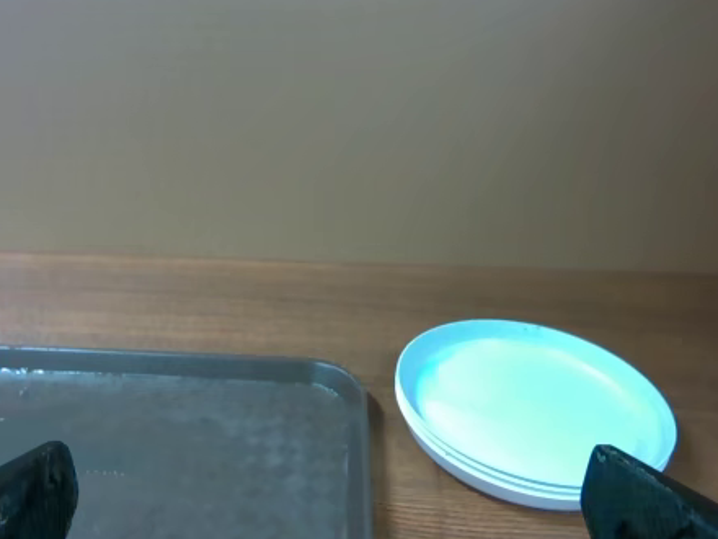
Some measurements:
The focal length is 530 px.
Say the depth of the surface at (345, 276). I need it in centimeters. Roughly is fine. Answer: 60cm
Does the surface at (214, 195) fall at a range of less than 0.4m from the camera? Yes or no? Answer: no
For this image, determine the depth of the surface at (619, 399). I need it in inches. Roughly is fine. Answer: 16in
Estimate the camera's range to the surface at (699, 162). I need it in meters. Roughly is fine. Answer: 0.59m
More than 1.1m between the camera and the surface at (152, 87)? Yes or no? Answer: no
